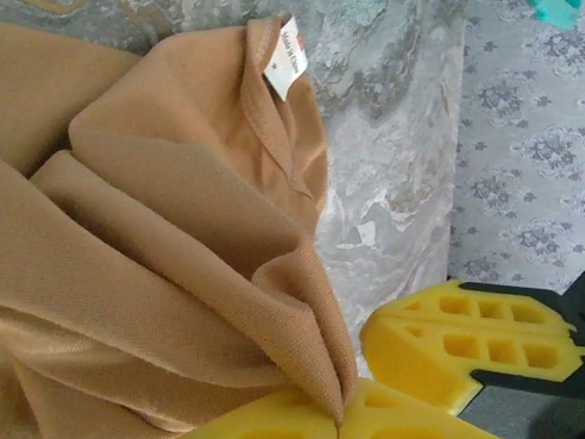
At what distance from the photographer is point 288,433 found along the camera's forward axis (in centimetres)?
7.0

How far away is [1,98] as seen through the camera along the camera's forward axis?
124 mm

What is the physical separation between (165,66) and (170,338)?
96 mm

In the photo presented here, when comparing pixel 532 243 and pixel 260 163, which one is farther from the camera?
pixel 532 243

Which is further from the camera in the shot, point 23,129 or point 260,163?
point 260,163

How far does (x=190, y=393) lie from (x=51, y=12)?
11.2cm

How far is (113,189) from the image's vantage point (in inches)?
4.47

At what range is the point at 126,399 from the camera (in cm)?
11.4

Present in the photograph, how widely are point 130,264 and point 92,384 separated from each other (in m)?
0.04

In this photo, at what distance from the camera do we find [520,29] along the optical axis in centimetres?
48.6

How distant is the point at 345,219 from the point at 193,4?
0.17 metres

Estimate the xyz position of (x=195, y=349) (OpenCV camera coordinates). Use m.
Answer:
(-0.019, 0.025, 0.092)

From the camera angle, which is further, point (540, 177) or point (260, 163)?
point (540, 177)

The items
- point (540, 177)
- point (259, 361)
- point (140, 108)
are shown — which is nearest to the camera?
point (259, 361)

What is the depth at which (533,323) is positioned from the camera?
0.476 feet

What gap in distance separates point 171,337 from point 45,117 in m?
0.08

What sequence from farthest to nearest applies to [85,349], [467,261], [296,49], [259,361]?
[467,261] → [296,49] → [85,349] → [259,361]

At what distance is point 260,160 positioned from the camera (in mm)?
192

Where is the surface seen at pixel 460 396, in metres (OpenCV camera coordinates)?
(0.045, 0.047, 0.119)

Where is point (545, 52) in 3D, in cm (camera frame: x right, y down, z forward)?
(27.1, -17.9, 48.1)

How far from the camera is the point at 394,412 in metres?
0.07

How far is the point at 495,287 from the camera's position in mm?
158

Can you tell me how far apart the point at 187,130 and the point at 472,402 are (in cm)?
11.8
